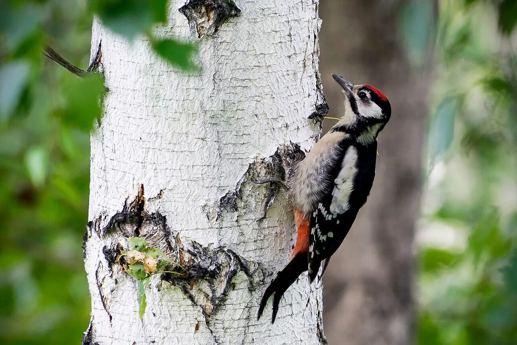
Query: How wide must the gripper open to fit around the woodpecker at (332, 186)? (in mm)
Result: 65mm
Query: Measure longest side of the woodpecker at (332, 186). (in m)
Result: 0.210m
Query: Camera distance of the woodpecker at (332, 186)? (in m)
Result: 0.664m
